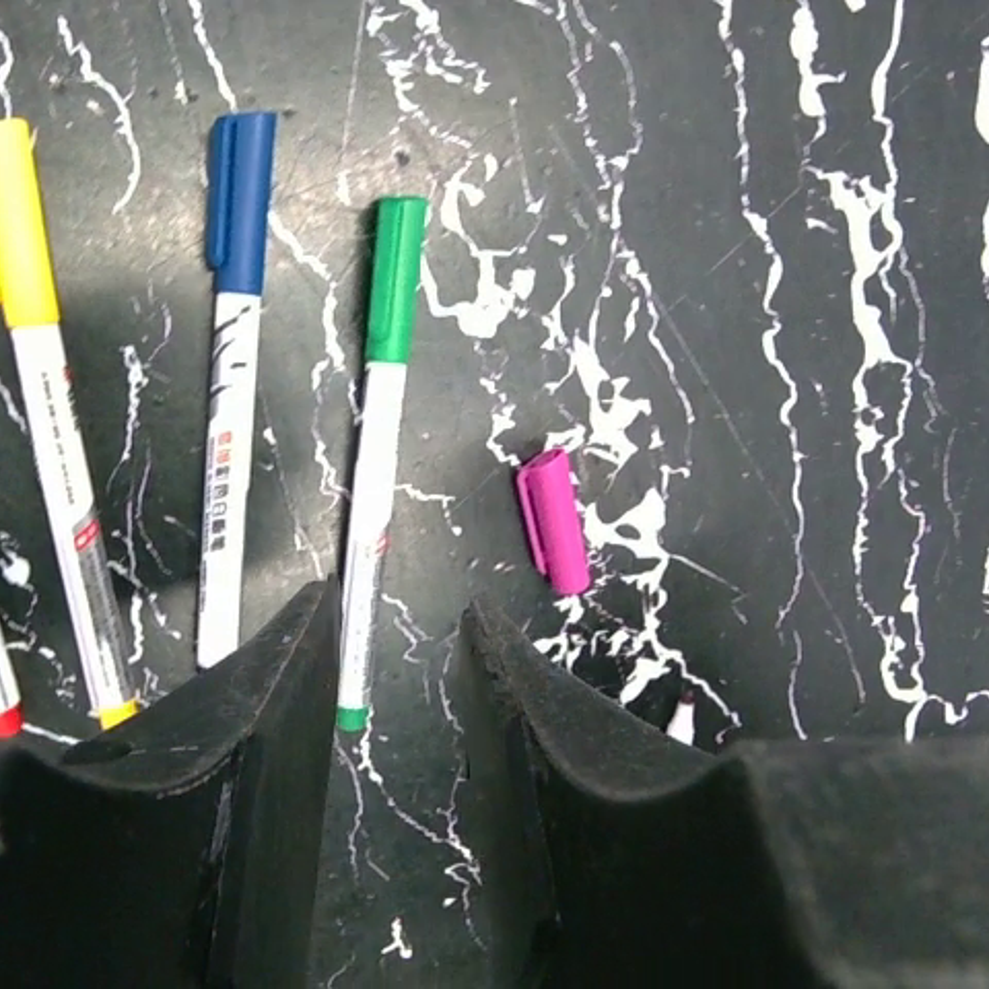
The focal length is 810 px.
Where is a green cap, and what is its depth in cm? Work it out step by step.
Pixel: (400, 237)
Edge pixels: (388, 360), (403, 198)
Span in the image = √((403 − 388)² + (360 − 198)²) = 163 px
Real span ≈ 3.8 cm
Distance = focal length × real span ÷ span in the image = 810 × 3.8 ÷ 163 = 18.9 cm
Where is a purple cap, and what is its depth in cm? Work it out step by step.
Pixel: (547, 493)
Edge pixels: (539, 455), (567, 595)
Span in the image = √((567 − 539)² + (595 − 455)²) = 143 px
Real span ≈ 4.2 cm
Distance = focal length × real span ÷ span in the image = 810 × 4.2 ÷ 143 = 23.8 cm
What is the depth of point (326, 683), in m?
0.123
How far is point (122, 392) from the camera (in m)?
0.192
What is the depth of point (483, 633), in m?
0.115
